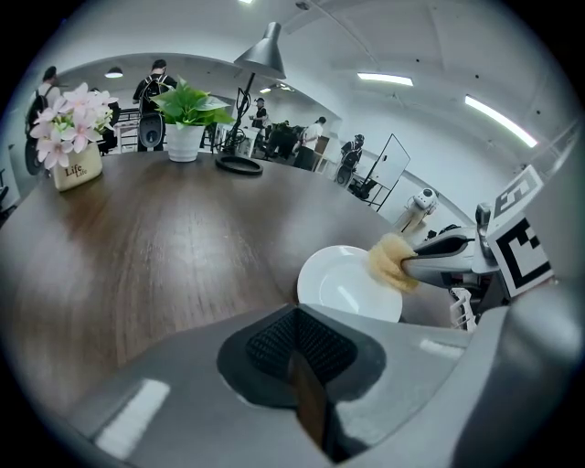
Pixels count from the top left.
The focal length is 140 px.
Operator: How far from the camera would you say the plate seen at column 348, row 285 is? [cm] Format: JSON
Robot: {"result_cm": 16.0}
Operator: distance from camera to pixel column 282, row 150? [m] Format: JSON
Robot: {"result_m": 3.090}
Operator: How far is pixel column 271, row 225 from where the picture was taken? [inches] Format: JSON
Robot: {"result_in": 8.0}
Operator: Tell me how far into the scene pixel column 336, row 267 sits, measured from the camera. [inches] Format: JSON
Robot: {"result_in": 6.8}
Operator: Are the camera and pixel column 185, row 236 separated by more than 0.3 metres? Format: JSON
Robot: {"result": false}
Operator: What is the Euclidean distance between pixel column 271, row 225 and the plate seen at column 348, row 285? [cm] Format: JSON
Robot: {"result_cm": 13.5}
